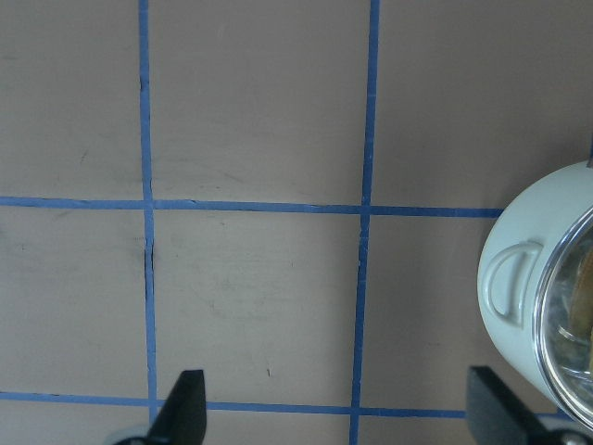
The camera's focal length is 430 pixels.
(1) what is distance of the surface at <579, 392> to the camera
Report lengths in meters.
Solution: Depth: 0.359 meters.
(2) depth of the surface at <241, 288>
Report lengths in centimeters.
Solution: The surface at <241, 288> sits about 48.5 centimeters away.
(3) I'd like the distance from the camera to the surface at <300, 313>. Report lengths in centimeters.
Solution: 48.7 centimeters, roughly.
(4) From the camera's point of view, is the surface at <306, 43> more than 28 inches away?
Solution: No.
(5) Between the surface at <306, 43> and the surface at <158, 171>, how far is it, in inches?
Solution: approx 8.2 inches
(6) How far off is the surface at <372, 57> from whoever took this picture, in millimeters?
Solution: 445 millimeters or so.
